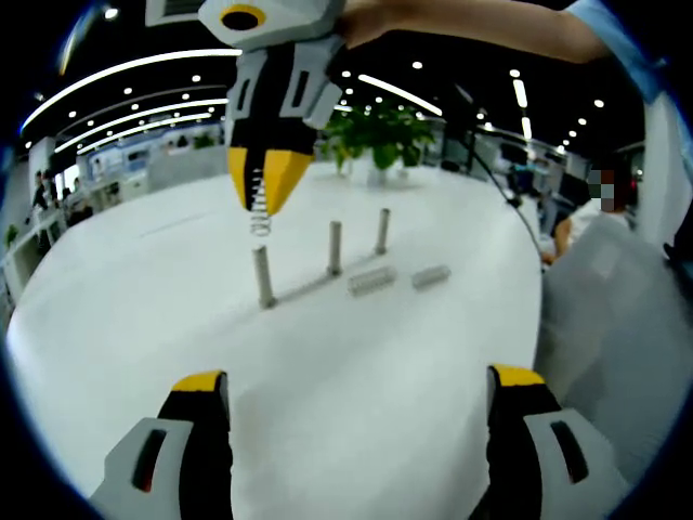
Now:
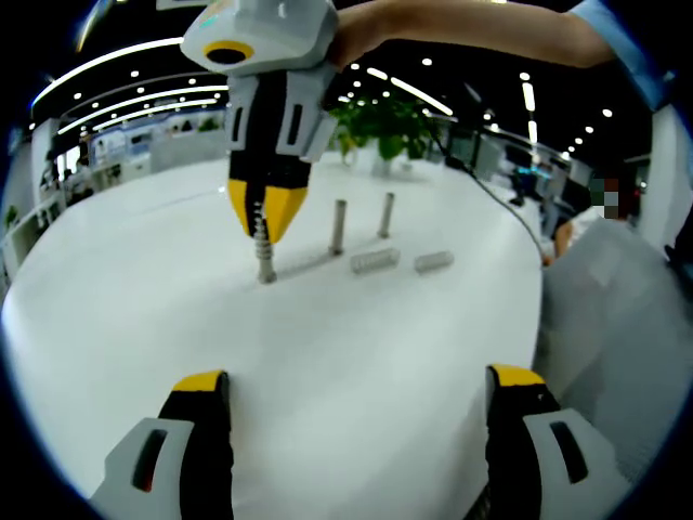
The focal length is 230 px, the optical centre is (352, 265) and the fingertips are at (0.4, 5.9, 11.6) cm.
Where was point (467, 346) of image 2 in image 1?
[466, 353]
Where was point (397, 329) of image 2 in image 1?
[395, 348]
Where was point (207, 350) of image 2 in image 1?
[208, 364]
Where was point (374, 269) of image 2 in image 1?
[372, 288]
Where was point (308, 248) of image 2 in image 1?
[306, 272]
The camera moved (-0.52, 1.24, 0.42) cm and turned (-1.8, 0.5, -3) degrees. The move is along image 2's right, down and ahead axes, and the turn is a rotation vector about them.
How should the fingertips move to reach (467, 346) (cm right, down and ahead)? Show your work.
In image 1: (466, 353)
Lens distortion: too large to triangulate
Depth by eye ≈ 15.4 cm
Right of the camera ≈ 8.8 cm
Down from the camera ≈ 6.2 cm
Offset = (right, down, depth) − fingertips = (8.8, 6.2, 15.4) − (0.4, 5.9, 11.6) = (8.4, 0.3, 3.8) cm
Between the fingers? no
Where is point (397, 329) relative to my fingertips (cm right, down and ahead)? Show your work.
In image 1: (395, 348)
Lens distortion: too large to triangulate
Depth by eye ≈ 16.5 cm
Right of the camera ≈ 3.4 cm
Down from the camera ≈ 4.8 cm
Offset = (right, down, depth) − fingertips = (3.4, 4.8, 16.5) − (0.4, 5.9, 11.6) = (3.0, -1.1, 4.9) cm
Between the fingers? no
